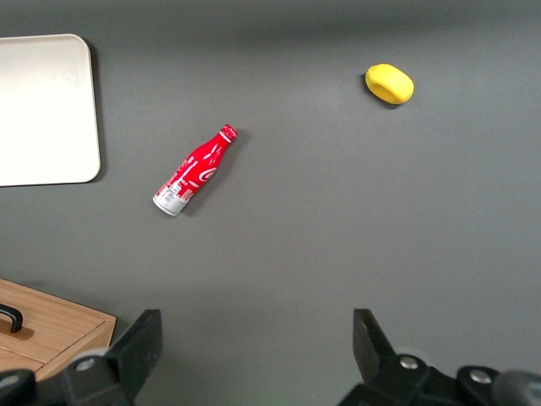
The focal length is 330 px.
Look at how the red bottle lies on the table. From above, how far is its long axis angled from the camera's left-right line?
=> 47°
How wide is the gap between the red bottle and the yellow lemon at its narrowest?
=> 9 inches
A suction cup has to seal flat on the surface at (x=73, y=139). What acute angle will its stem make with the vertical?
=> 0°
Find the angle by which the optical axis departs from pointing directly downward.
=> 6°
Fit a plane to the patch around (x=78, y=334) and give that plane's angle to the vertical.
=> 1°
